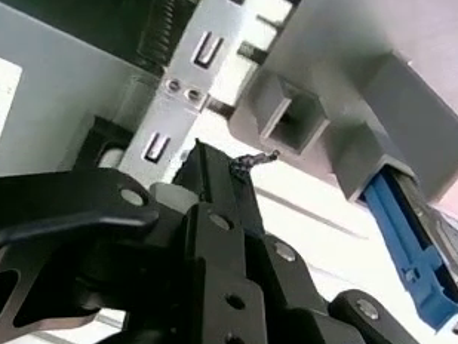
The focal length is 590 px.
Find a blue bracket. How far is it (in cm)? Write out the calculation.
Pixel: (418, 261)
Endpoints: (393, 259), (429, 243)
Apparent span = sqrt((429 - 393)^2 + (259 - 243)^2) = 39 px
True span: about 1.9 cm
Distance from the camera = focal length * true span / apparent span = 590 * 1.9 / 39 = 28.7 cm
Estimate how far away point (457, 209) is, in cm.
23.9
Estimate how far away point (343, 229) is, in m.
0.418
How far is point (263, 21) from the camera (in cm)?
34.5
